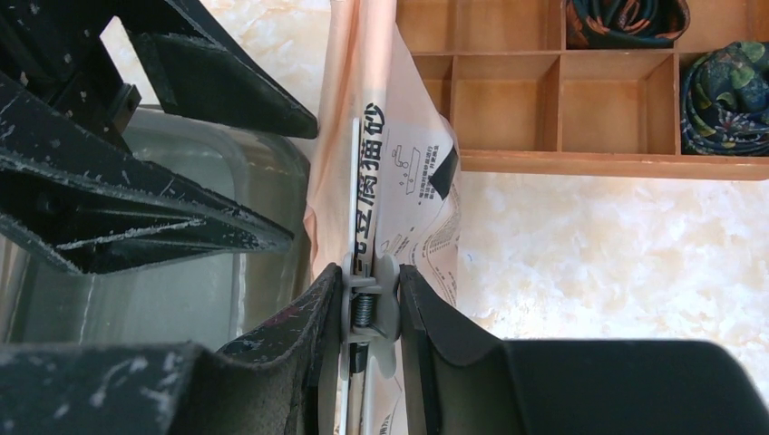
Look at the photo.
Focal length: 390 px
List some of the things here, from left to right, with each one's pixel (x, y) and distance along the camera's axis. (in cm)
- pink plastic bag: [384, 169]; 17.8 cm
- brown compartment organizer: [503, 73]; 35.0 cm
- dark patterned rolled cloth: [725, 94]; 26.4 cm

